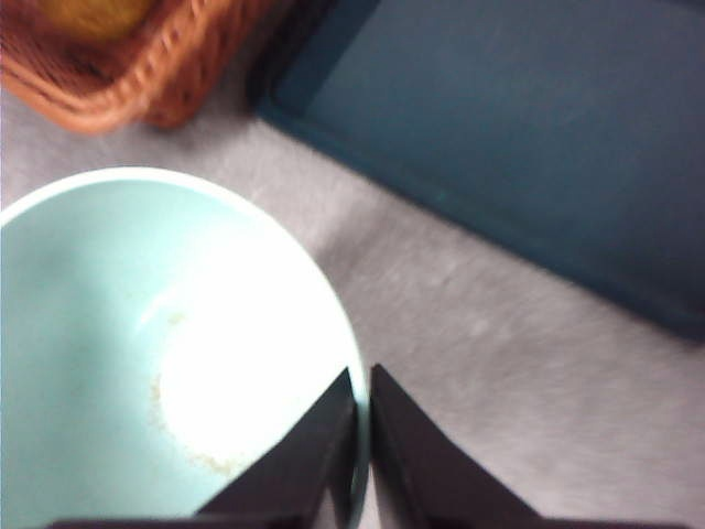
### Quick one: the teal-green bowl seen at (133, 353) or the spot at (152, 75), which is farther out from the camera?
The spot at (152, 75).

### Compute the depth of the spot at (456, 19) in camera coordinates. Roughly is fine. Spell it out.
Two hundred fifty-nine millimetres.

### How much greater is the camera distance to the spot at (345, 154) than to the spot at (193, 477)? Roughly is fine. Spell it out.
Eighty-eight millimetres.

